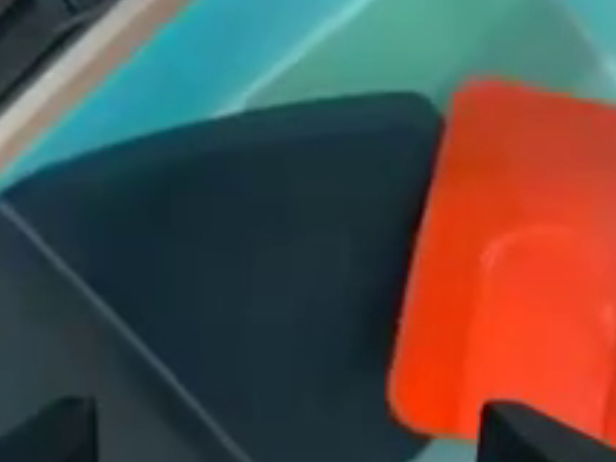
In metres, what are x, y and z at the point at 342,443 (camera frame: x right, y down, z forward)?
(0.008, 0.055, 0.241)

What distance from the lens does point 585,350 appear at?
0.700 ft

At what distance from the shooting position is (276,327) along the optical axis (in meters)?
0.227

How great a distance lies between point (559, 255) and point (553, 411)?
0.035m

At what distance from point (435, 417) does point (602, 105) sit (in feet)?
0.267

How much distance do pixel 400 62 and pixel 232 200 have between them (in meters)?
0.059

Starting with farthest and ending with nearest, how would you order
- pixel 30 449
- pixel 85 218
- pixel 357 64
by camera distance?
1. pixel 357 64
2. pixel 85 218
3. pixel 30 449

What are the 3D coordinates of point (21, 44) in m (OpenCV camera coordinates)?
(-0.077, -0.050, 0.247)

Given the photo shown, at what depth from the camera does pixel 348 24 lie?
0.244 metres

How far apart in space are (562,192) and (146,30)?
0.387ft

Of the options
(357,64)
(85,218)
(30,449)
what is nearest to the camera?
(30,449)

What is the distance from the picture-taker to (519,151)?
0.729 feet

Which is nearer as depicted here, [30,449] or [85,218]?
[30,449]

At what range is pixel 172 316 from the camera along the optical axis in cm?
21.7

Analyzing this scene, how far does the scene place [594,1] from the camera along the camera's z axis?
23.1cm

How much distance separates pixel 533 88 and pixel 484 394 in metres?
0.071

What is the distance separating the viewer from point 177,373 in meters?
0.219

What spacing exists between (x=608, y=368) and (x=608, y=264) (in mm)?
23

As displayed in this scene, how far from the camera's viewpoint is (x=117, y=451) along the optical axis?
0.608ft

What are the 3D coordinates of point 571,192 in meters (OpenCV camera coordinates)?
(0.059, -0.008, 0.222)

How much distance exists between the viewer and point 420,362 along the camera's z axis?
215mm

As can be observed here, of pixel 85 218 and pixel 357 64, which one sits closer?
pixel 85 218
